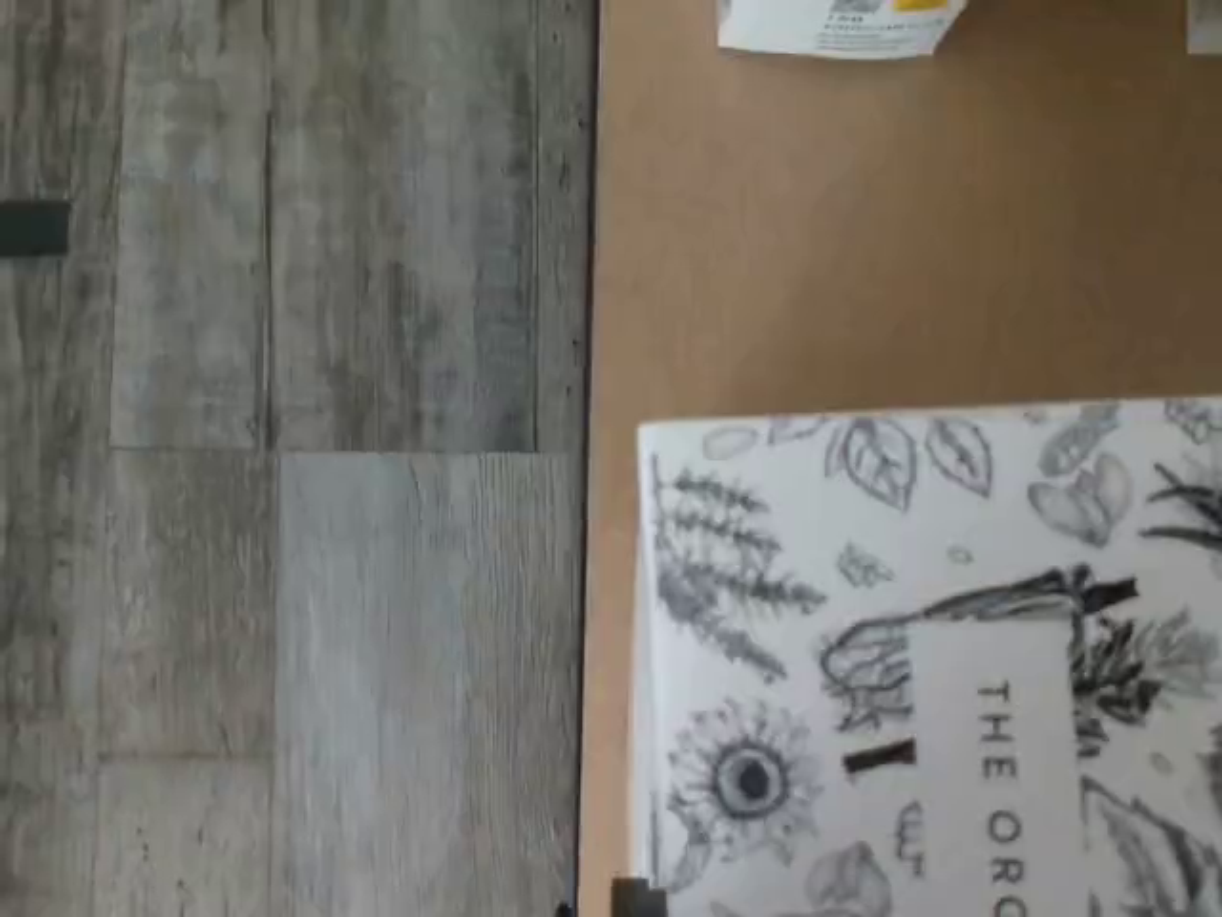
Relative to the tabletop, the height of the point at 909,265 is 0.0 centimetres.
